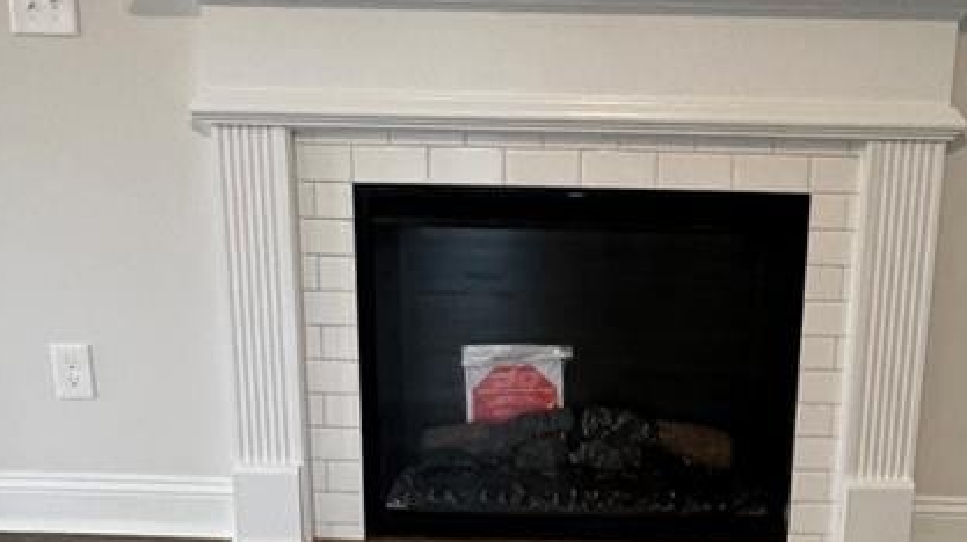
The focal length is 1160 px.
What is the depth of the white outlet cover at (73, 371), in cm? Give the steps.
Edges: (73, 343), (73, 401)
Actual size ≈ 12.3 cm
Apparent size = 401 − 343 = 58 px
Depth = focal length × actual size ÷ apparent size = 1160 × 12.3 ÷ 58 = 246.0 cm
